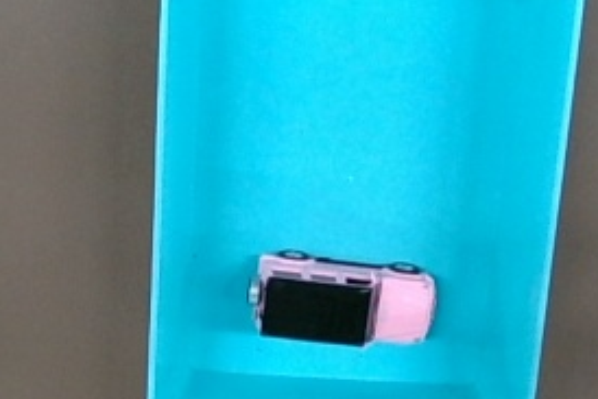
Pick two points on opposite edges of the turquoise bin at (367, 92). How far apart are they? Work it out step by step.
True span ≈ 24.1 cm
Edge pixels: (156, 184), (556, 212)
Apparent span = √((556 - 156)² + (212 - 184)²) = 401 px
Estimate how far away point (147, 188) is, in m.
0.60
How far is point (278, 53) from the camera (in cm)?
58.2
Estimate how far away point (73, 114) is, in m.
0.59
